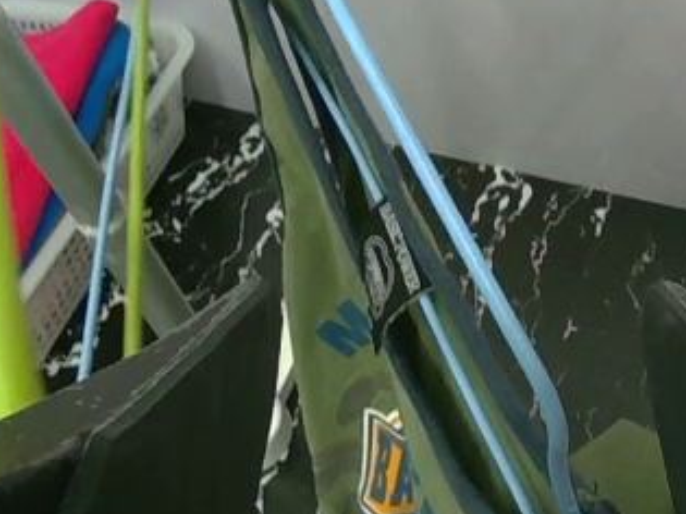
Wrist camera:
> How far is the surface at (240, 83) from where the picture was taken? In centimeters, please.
77.6
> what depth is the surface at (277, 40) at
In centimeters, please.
30.0
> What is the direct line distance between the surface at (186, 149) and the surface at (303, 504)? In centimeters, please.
35.5
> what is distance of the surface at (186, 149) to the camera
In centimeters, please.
79.6
